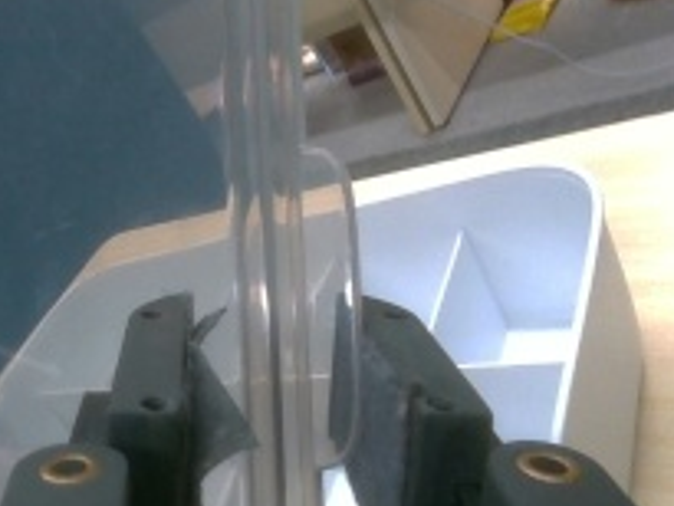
Is it the spot at pixel (448, 399) or the spot at pixel (537, 346) that's closer to the camera?
=> the spot at pixel (448, 399)
Depth reading at the spot at pixel (514, 77)? A rough figure will do. Spell it out.
=> one hundred eighty-three centimetres
For my depth test, please say which of the spot at pixel (379, 133) and the spot at pixel (586, 116) is the farther object.
=> the spot at pixel (379, 133)
the depth at the spot at pixel (64, 461)? A rough figure will do. Spell it out.
=> seven centimetres
Guess how far the spot at pixel (669, 67) is from the lens. A rough figure will do. Spell it out.
=> one hundred fifty-eight centimetres
What is the true 3D distance from the spot at pixel (448, 399) to the spot at pixel (64, 461)? A rough figure will do. Spell it out.
=> four centimetres
